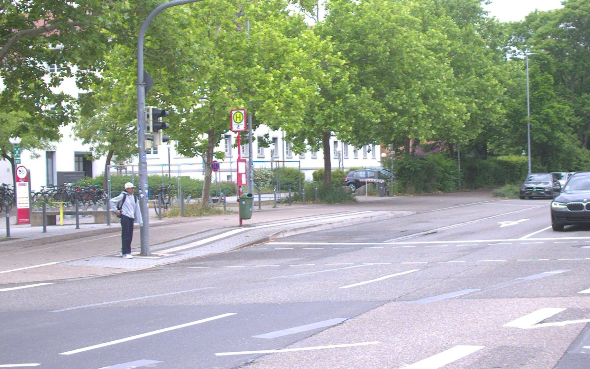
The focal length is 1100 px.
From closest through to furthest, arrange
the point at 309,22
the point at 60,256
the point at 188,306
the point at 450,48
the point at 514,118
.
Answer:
the point at 188,306 < the point at 60,256 < the point at 309,22 < the point at 450,48 < the point at 514,118

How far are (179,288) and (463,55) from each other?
47954mm

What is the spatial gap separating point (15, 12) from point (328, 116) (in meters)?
22.2

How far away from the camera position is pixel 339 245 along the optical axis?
1045 inches

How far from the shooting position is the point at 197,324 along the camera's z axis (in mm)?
12113

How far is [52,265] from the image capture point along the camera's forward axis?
22508 millimetres

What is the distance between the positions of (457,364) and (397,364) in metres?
0.50

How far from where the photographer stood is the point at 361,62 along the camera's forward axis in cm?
4914

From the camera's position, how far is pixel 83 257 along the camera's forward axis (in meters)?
23.9

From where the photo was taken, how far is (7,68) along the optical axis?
2685 centimetres

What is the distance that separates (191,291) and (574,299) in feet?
18.8

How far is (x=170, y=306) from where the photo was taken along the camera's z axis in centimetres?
1388

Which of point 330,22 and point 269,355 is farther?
point 330,22

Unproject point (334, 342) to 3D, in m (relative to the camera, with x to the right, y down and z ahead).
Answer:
(0.37, 1.48, 10.44)

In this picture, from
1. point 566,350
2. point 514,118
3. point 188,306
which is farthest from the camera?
point 514,118

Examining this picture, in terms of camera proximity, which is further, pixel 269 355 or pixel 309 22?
pixel 309 22

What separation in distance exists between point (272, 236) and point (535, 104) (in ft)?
145

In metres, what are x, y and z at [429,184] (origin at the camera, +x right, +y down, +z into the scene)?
(7.90, 0.01, 64.49)

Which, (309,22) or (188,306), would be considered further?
(309,22)

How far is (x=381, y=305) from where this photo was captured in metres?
13.2

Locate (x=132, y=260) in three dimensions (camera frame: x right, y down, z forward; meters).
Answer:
(-3.48, 1.60, 23.60)

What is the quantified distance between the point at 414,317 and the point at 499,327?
1.26 metres

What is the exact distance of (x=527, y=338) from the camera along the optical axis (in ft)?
33.6
